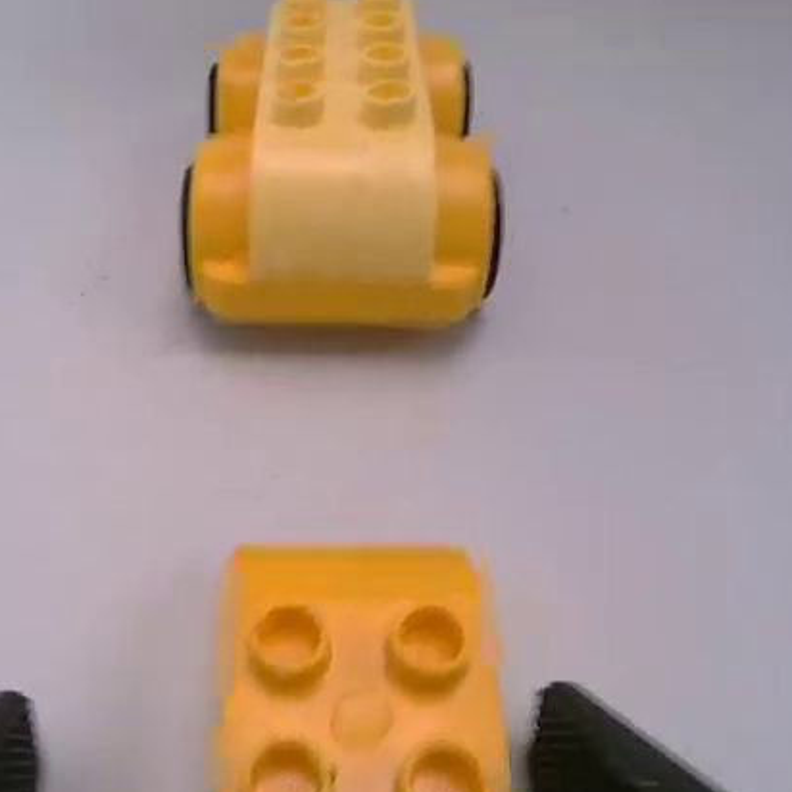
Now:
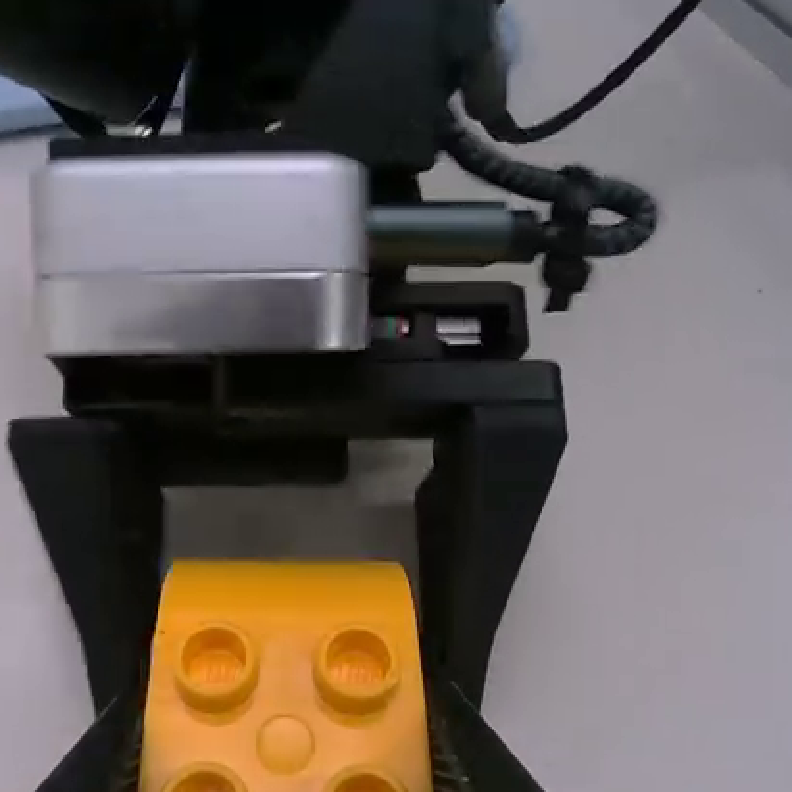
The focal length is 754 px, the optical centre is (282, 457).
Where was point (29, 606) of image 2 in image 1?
[85, 103]
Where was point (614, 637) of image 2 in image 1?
[623, 152]
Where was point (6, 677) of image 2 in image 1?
[58, 137]
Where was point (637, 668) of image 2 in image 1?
[641, 169]
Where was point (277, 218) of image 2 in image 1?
out of view
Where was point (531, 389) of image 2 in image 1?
moved
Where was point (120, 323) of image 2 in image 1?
moved
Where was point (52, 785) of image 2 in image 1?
on the gripper
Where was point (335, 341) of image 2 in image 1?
moved
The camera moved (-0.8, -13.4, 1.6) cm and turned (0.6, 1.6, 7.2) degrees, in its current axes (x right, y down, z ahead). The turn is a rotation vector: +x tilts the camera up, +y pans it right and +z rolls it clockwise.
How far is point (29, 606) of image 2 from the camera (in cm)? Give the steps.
In image 1: (85, 103)
Lens distortion: small
With the camera's turn undone = (85, 103) rotated by (-0.6, -1.6, -7.2) degrees = (21, 138)
Disparity in y = 138 − 606 = -468 px
Pixels from centre = 138 − 457 = -319 px
Depth = (focal length × move down − pixels from centre × move ahead) ÷ disparity = (754 × (-13.4) − (-319) × 1.6) ÷ (-468) = (-10103.6 − (-510.4)) ÷ (-468) = -9593.2 ÷ (-468) = 20.5 cm
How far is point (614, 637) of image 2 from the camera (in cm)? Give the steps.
In image 1: (623, 152)
Lens distortion: small
With the camera's turn undone = (623, 152) rotated by (-0.6, -1.6, -7.2) degrees = (557, 126)
Disparity in y = 126 − 637 = -511 px
Pixels from centre = 126 − 457 = -331 px
Depth = (focal length × move down − pixels from centre × move ahead) ÷ disparity = (754 × (-13.4) − (-331) × 1.6) ÷ (-511) = (-10103.6 − (-529.6)) ÷ (-511) = -9574 ÷ (-511) = 18.7 cm
